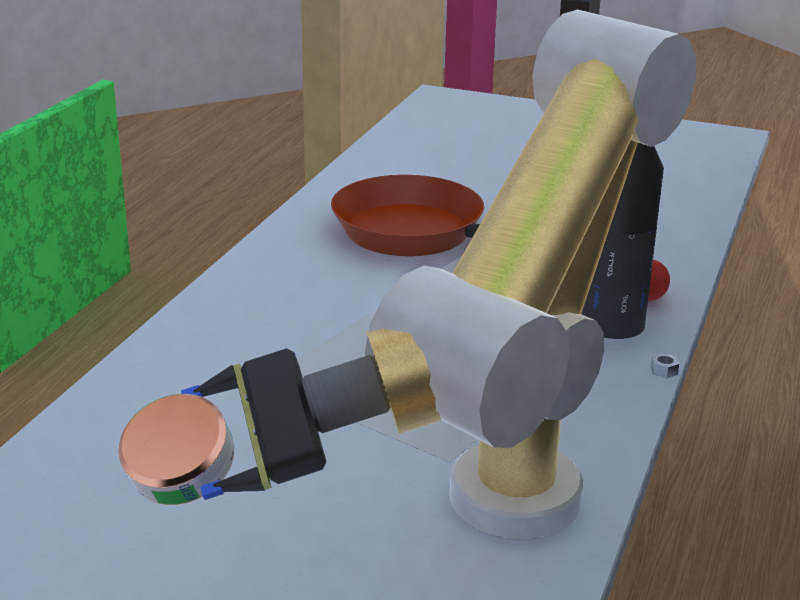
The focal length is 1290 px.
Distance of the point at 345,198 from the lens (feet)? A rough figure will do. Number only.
7
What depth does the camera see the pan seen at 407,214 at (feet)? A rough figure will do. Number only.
7
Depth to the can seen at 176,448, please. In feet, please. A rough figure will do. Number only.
3
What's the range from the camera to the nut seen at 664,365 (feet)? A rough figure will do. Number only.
5
